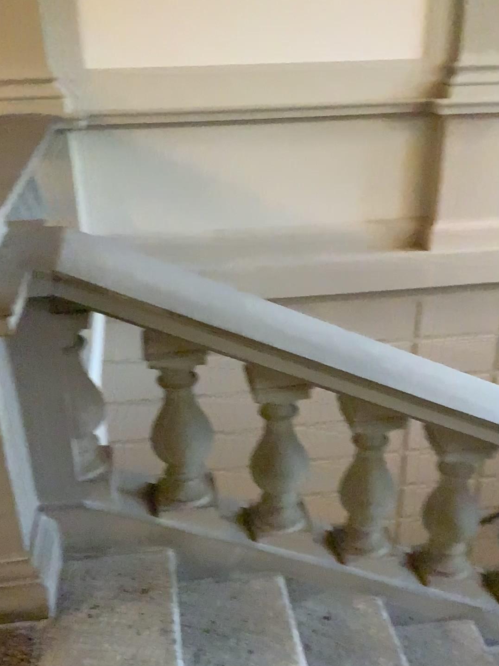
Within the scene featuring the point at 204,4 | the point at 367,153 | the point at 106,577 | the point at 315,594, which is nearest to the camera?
the point at 106,577

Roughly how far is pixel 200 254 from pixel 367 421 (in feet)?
8.37

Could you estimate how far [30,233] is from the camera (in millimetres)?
1909

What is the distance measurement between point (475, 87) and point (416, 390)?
2957mm

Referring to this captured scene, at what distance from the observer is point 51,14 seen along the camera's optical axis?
3.97 m

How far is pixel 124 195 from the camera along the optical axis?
4.45m

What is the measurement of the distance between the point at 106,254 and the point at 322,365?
632mm

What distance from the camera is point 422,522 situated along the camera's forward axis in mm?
2616

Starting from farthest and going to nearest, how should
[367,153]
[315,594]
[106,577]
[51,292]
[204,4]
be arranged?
1. [367,153]
2. [204,4]
3. [315,594]
4. [106,577]
5. [51,292]

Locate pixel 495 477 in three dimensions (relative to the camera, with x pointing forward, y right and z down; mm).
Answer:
(2412, 817, 477)

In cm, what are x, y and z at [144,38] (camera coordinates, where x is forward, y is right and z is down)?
(414, -57, -162)

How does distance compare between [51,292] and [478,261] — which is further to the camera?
[478,261]

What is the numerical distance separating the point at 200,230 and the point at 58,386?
107 inches

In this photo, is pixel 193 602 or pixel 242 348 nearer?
pixel 242 348

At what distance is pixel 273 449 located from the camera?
217cm

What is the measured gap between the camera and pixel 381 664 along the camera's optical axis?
7.05 ft

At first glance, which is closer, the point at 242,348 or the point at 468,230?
the point at 242,348

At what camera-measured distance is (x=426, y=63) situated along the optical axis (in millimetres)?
4373

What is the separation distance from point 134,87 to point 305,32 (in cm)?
101

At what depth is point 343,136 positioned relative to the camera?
4.51 meters

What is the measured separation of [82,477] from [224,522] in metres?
0.46

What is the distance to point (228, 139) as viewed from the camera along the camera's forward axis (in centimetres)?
442

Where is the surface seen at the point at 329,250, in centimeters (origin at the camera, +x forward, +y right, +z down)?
(466, 50, -51)
